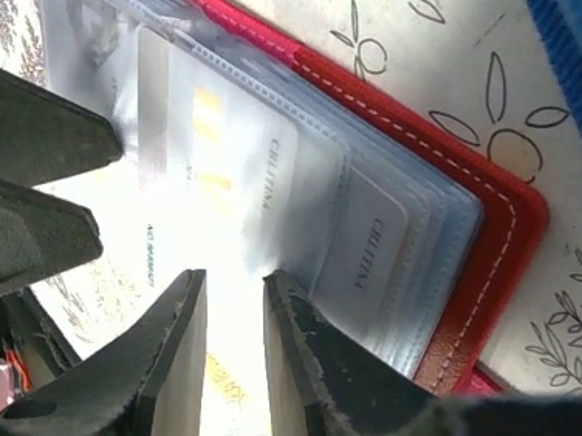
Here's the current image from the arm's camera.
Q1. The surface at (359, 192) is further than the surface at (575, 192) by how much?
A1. Just about 23 mm.

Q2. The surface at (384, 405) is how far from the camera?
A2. The depth is 76 mm.

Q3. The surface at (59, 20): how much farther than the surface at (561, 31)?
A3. It's 95 mm farther away.

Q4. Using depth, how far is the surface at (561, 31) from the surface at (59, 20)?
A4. The distance is about 139 mm.

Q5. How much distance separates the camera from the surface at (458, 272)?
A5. The camera is 120 mm from the surface at (458, 272).

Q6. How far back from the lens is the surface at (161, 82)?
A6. Somewhere near 158 mm.

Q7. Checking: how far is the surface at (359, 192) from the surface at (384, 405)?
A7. Best guess: 57 mm.

